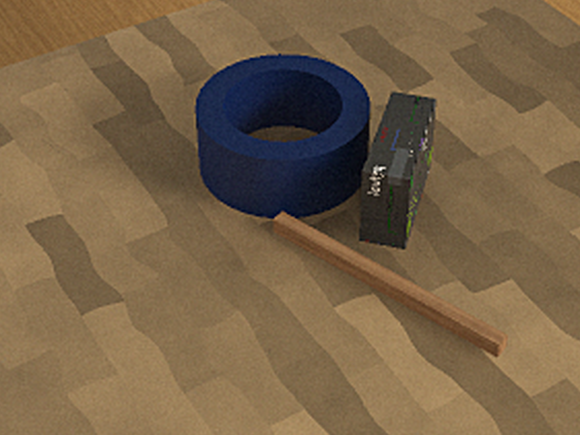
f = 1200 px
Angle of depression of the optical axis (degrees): 43
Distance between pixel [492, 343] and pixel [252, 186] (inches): 6.9
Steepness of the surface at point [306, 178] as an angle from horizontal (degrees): 90
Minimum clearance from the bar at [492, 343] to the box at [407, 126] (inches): 0.7
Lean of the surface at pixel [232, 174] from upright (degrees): 0
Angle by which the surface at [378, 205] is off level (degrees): 90
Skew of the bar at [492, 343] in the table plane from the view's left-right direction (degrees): 39
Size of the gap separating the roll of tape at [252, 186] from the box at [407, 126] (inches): 0.4
